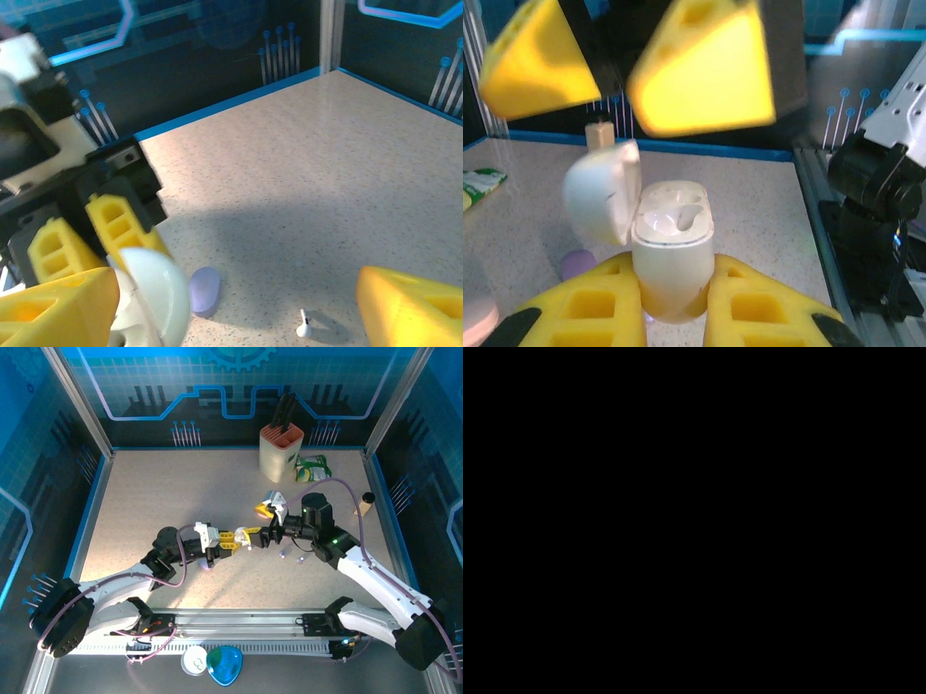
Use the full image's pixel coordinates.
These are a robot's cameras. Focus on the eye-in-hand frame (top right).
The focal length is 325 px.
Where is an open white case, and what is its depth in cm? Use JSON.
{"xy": [671, 247], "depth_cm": 6.8}
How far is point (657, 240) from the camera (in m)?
0.070
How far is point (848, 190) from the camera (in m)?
0.362
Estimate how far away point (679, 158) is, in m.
0.662
